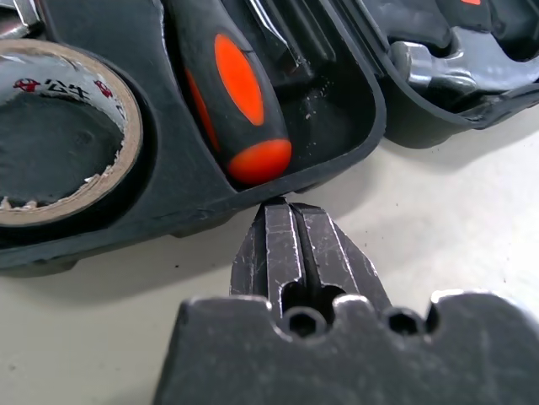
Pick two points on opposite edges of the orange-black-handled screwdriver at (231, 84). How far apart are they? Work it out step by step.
True size ≈ 2.6 cm
Endpoints: (194, 100), (265, 71)
Size in the image = sqrt((265 - 194)^2 + (100 - 71)^2) = 77 px
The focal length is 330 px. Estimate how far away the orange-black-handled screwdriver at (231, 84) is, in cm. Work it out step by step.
Depth = focal length * true size / size in the image = 330 * 2.6 / 77 = 11.1 cm
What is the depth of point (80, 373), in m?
0.09
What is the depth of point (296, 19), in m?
0.13
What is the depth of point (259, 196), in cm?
9.7
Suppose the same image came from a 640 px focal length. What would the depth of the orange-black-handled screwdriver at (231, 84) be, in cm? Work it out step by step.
Depth = focal length * true size / size in the image = 640 * 2.6 / 77 = 21.6 cm
